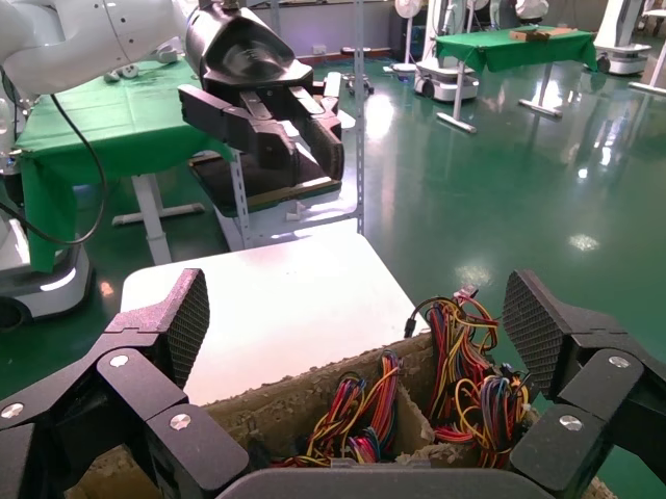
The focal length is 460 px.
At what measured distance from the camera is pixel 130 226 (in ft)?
7.83

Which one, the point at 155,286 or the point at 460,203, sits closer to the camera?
the point at 155,286

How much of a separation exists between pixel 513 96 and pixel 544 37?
112.1 cm

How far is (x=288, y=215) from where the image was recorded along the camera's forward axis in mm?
1749

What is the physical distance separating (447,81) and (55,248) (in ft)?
11.63

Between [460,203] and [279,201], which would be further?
[460,203]

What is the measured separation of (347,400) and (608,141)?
11.328 ft

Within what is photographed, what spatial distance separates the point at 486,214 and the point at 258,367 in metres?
1.88

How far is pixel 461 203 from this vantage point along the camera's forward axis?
2.48 metres

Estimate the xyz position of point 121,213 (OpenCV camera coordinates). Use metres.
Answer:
(-1.172, -0.198, 2.486)

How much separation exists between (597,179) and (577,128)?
2.946 ft

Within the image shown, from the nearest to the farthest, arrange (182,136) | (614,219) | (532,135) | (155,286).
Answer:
(155,286) → (182,136) → (614,219) → (532,135)

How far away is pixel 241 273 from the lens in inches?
39.90

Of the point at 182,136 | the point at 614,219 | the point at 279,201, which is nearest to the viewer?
the point at 182,136

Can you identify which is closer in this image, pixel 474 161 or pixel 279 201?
pixel 279 201

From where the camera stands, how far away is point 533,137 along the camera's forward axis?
10.664 ft

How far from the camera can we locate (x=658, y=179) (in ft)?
8.71

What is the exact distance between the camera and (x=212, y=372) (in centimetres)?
78.0

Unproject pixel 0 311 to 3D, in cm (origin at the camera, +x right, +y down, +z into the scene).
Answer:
(-125.9, 23.5, 168.0)

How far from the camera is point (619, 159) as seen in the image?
2911mm

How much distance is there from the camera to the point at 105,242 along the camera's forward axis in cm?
226.0

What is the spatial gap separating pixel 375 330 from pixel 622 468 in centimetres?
90.9

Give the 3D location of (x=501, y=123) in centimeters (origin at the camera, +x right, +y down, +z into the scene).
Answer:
(129.4, -97.4, 351.9)
